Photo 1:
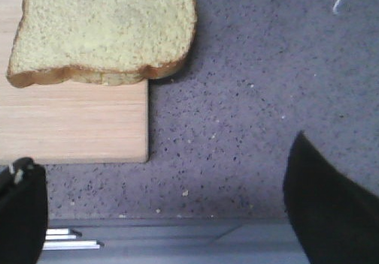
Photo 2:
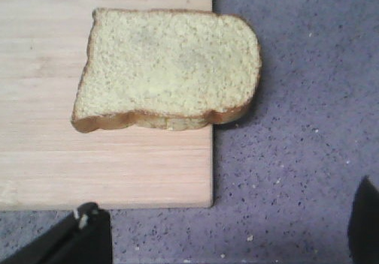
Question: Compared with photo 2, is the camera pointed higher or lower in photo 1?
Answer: Lower.

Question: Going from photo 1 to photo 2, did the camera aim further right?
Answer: No.

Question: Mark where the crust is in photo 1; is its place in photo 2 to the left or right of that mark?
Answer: Right.

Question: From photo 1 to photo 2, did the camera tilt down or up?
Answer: Up.

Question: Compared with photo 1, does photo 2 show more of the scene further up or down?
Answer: Up.

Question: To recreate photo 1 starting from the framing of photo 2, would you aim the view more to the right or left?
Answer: Right.

